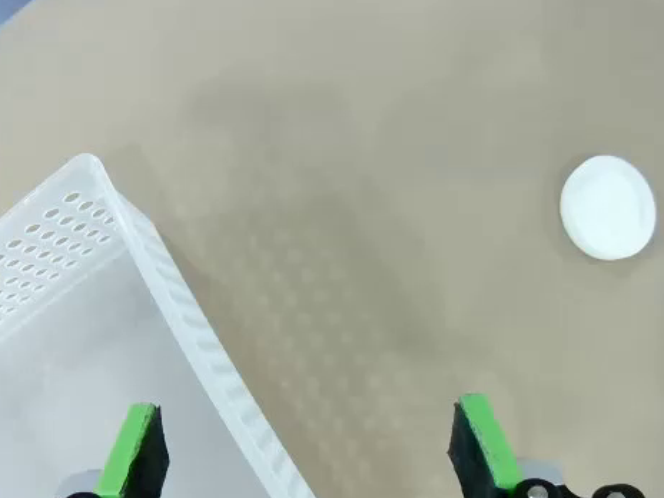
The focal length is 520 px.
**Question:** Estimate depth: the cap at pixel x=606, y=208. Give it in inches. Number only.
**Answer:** 9.5

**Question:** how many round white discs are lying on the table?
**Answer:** there's just one.

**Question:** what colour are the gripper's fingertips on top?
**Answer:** they're bright green with black sides.

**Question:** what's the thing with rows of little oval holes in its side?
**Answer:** a plastic basket

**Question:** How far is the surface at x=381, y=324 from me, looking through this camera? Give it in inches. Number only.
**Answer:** 9.7

